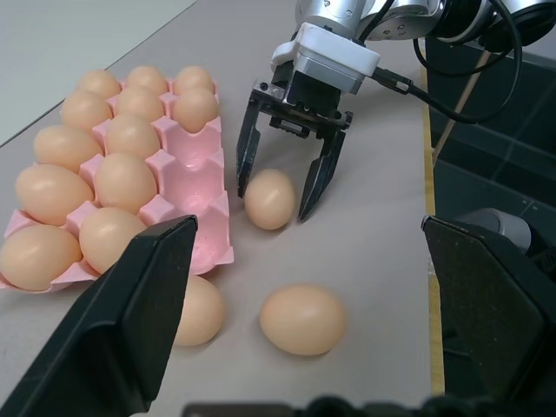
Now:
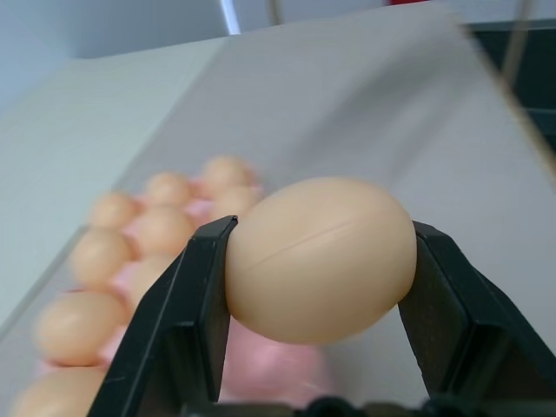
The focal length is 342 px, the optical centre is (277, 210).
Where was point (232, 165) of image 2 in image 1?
[203, 75]
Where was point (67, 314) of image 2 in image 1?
[59, 137]
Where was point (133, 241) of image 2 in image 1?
[114, 107]
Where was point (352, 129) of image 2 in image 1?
hidden
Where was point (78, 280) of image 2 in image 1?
[66, 123]
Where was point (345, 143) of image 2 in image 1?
hidden
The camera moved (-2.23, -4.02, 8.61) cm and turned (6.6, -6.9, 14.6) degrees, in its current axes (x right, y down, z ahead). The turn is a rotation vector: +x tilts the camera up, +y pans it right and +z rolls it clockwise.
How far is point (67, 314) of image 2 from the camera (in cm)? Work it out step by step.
In image 1: (59, 137)
Lens distortion: small
With the camera's turn undone = (59, 137) rotated by (-6.6, 6.9, -14.6) degrees = (109, 228)
Disparity in y = 228 − 314 = -86 px
Pixels from centre = 228 − 210 = 18 px
Depth = (focal length × move down − pixels from centre × move ahead) ÷ disparity = (342 × (-4.02) − 18 × 8.61) ÷ (-86) = (-1374.84 − 154.98) ÷ (-86) = -1529.82 ÷ (-86) = 17.8 cm
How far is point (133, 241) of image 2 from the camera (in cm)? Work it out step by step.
In image 1: (114, 107)
Lens distortion: small
With the camera's turn undone = (114, 107) rotated by (-6.6, 6.9, -14.6) degrees = (150, 188)
Disparity in y = 188 − 241 = -53 px
Pixels from centre = 188 − 210 = -22 px
Depth = (focal length × move down − pixels from centre × move ahead) ÷ disparity = (342 × (-4.02) − (-22) × 8.61) ÷ (-53) = (-1374.84 − (-189.42)) ÷ (-53) = -1185.42 ÷ (-53) = 22.4 cm
